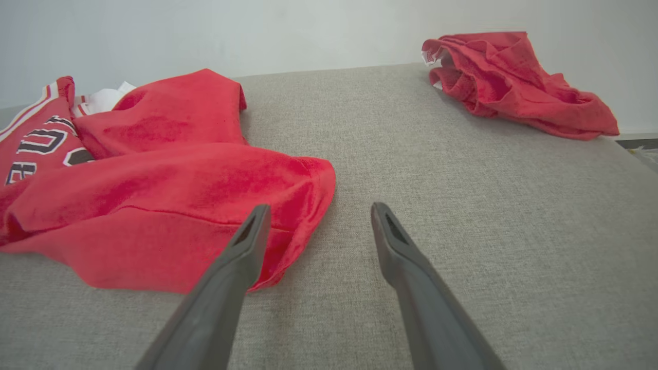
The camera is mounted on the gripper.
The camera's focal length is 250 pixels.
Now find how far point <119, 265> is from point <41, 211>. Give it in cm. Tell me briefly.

The Euclidean distance from point <41, 211> to point <119, 265> measures 6.2 cm.

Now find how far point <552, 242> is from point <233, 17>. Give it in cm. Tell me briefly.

The Euclidean distance from point <233, 17> to point <552, 242> measures 60.2 cm.

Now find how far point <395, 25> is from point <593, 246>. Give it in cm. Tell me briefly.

The Euclidean distance from point <593, 246> to point <395, 25> measures 52.1 cm.

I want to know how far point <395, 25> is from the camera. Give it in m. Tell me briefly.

The camera sees point <395, 25> at a depth of 0.500 m.

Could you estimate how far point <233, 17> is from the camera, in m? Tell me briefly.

Point <233, 17> lies at roughly 0.482 m from the camera.

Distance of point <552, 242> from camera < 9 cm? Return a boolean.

false

